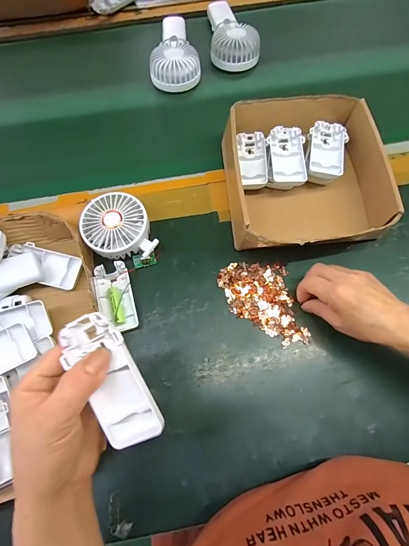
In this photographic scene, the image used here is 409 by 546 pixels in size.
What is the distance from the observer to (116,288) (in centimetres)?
39.6

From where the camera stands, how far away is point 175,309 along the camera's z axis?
397 millimetres

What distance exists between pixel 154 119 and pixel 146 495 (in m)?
0.541

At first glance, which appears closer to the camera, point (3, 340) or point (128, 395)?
point (128, 395)

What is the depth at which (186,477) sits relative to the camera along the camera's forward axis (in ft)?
1.077

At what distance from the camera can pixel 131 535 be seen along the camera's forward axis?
31.2cm

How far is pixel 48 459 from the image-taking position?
20.3 centimetres

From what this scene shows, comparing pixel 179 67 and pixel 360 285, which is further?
pixel 179 67

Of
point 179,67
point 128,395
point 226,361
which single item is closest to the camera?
point 128,395

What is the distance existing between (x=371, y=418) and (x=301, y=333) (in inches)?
4.60

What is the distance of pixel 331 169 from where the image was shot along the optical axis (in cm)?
41.2

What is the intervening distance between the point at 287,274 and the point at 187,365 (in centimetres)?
17.6

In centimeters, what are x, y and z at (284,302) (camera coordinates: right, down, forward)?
(10.4, 3.7, 39.2)

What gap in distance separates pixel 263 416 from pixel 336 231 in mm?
269

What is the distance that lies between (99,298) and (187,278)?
0.117 m

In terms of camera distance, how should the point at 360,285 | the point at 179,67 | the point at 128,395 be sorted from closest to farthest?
1. the point at 128,395
2. the point at 360,285
3. the point at 179,67

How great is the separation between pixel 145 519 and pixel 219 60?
673mm

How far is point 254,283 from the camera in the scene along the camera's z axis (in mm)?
402

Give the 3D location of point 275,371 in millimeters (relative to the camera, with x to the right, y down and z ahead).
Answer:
(85, 118, 366)

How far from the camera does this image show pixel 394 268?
0.411 metres

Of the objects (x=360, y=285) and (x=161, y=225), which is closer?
(x=360, y=285)

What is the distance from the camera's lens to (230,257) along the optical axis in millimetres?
420

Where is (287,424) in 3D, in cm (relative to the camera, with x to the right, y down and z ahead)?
(9.4, 17.2, 34.5)
